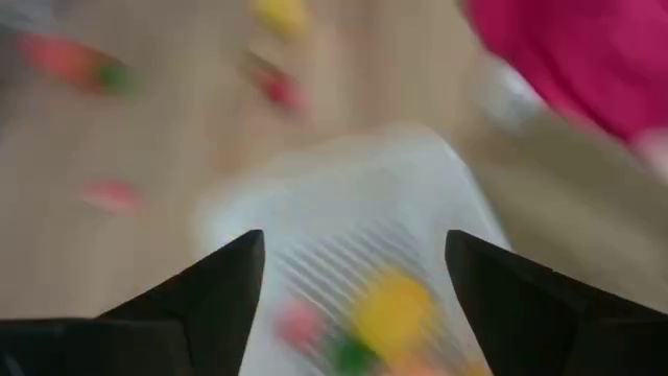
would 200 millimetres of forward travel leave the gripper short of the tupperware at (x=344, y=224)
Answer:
No
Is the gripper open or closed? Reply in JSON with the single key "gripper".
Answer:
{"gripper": "open"}
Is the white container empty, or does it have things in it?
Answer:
It has things in it
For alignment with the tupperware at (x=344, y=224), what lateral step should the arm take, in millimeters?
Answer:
Measured sideways from the fingers, the position of the tupperware at (x=344, y=224) is 2 millimetres left.
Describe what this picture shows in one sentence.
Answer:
A blurry view past two black gripper fingers shows a white container holding colourful items on a brownish surface, with more small colourful objects scattered nearby and something bright pink at the upper right.
